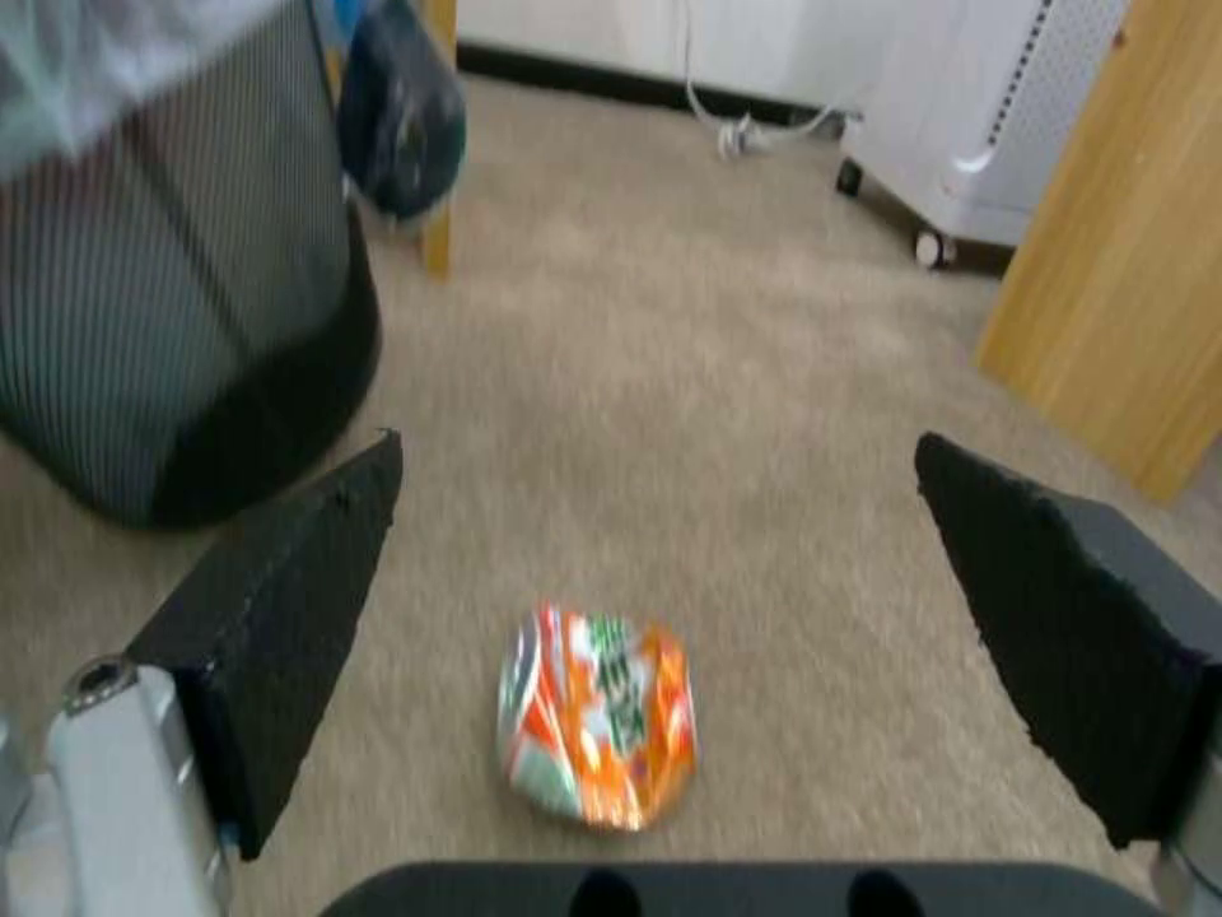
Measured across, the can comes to 103 millimeters.
